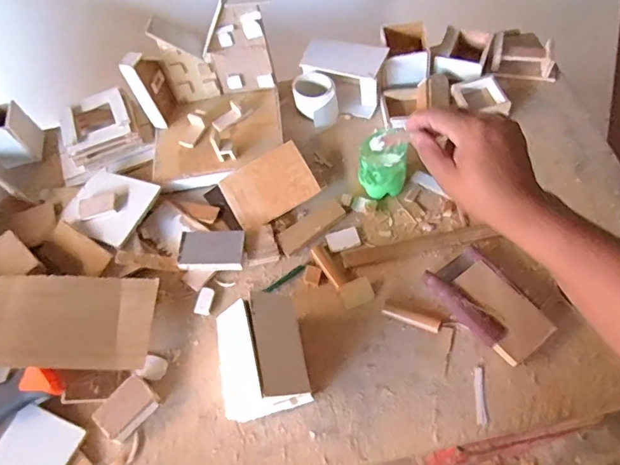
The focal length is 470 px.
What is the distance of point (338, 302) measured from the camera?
0.54 m

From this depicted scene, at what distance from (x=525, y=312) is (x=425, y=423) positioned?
155mm

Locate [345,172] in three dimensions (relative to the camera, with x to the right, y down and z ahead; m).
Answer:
(0.047, -0.080, 0.631)

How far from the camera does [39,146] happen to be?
0.70 m

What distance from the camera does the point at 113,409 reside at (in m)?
0.49

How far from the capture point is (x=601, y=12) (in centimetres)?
121.3

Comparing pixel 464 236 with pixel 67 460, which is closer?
pixel 67 460

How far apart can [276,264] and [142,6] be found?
2.502ft

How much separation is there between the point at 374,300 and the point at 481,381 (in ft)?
0.46

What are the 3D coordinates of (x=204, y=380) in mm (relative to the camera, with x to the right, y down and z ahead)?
(-112, 157, 510)

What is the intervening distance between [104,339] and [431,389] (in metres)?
0.35

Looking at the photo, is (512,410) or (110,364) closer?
(512,410)

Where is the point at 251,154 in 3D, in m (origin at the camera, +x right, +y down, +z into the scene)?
(-0.078, -0.104, 0.635)

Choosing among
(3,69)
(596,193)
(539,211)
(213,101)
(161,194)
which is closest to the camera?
(539,211)

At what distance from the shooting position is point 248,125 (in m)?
0.66

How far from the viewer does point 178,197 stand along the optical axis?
63.7 cm

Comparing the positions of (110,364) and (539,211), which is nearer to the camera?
(539,211)

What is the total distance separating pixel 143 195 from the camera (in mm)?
616

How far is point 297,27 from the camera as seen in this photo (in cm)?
113.1

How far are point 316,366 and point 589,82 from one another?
1.25 m

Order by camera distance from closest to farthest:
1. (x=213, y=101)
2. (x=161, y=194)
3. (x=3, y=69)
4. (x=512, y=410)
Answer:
(x=512, y=410), (x=161, y=194), (x=213, y=101), (x=3, y=69)

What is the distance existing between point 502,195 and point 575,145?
29.1 cm

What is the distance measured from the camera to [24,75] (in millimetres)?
1074
